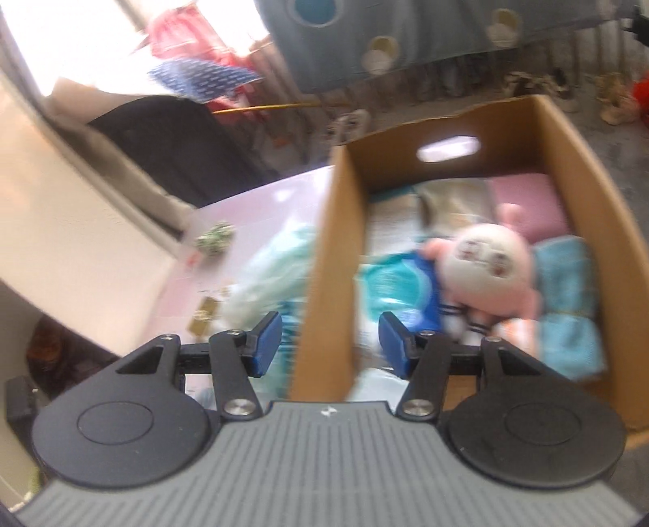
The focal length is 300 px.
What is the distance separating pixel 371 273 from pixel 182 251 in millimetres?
564

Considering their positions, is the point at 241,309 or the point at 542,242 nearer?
the point at 542,242

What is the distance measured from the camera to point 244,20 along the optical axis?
1.119 meters

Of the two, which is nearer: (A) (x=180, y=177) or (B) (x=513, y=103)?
(B) (x=513, y=103)

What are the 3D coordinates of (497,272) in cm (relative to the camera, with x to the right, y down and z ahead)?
(15.1, 2.1, 24.5)

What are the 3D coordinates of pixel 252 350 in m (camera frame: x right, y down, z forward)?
(-0.025, 0.032, 0.090)

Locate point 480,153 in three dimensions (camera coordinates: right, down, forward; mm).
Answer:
(204, -133, 367)

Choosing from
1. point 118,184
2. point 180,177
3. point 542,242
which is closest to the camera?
point 542,242

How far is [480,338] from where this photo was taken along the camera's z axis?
0.261 m

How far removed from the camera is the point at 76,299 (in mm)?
458

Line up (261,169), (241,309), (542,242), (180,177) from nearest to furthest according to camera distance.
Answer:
(542,242), (241,309), (180,177), (261,169)

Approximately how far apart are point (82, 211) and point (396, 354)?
691mm

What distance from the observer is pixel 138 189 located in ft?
2.027

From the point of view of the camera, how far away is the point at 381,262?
0.352 meters

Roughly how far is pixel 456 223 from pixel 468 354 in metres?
0.274

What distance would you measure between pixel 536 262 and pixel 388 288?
160mm

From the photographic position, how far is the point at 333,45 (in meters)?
1.131

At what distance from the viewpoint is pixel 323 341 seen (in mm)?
257

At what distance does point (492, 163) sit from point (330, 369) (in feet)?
1.121

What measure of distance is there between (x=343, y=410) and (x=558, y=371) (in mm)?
248

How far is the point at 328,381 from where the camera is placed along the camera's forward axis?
0.247m

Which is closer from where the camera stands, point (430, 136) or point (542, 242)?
point (542, 242)

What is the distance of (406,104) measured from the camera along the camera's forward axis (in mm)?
1389
